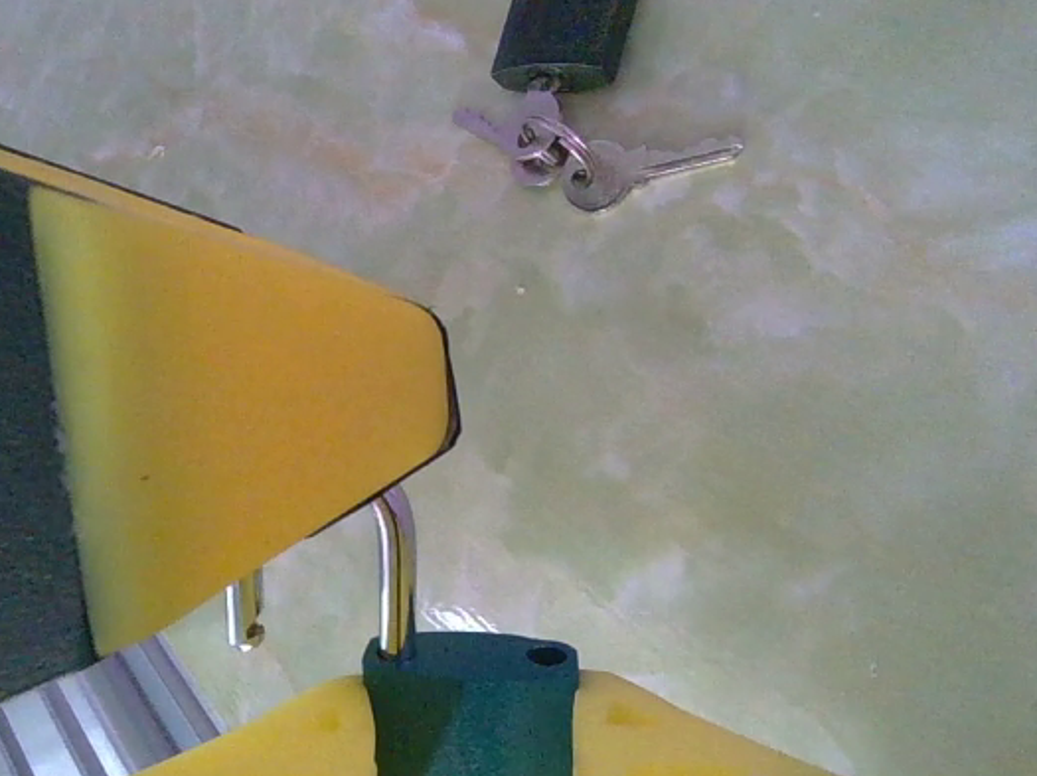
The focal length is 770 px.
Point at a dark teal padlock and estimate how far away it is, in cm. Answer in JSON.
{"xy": [473, 705], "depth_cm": 8.4}
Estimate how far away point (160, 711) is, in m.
0.23
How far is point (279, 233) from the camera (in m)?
0.23
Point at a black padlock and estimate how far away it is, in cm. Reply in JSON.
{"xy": [573, 8], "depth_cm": 17.3}
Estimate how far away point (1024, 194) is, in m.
0.13
